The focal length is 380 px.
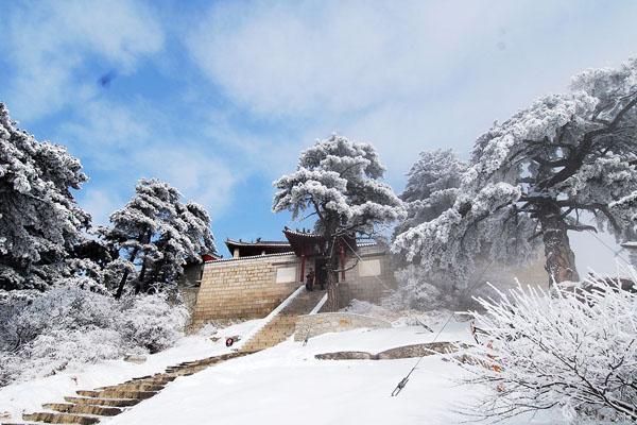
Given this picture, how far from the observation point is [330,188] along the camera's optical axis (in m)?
15.1

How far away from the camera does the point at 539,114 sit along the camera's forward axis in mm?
10117

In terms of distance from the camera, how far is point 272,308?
65.1 feet

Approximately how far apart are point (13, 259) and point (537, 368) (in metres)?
15.7

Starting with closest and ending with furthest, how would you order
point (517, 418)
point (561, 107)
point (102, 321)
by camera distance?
point (517, 418) < point (561, 107) < point (102, 321)

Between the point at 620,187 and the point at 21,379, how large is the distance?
49.7ft

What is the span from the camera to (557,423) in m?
2.56

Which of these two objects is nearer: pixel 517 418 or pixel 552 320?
pixel 552 320

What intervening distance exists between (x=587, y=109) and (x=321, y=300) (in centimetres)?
1232

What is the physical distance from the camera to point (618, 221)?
10.9 meters

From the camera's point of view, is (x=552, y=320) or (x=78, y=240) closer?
(x=552, y=320)

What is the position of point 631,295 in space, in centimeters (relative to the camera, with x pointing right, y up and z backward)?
(183, -49, -224)

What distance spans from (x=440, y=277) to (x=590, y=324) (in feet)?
44.6

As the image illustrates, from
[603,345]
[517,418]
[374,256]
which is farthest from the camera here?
[374,256]

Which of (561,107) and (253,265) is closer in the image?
(561,107)

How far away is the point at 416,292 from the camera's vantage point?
1523 centimetres

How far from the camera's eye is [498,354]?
95.7 inches

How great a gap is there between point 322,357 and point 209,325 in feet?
41.7

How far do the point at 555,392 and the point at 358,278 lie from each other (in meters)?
17.6

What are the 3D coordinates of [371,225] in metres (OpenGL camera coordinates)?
(2.20, -0.56, -16.00)

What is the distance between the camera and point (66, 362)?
9102mm

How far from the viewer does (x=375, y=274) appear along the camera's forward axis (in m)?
19.5

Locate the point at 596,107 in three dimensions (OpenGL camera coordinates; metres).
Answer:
(7.83, 2.95, -10.78)
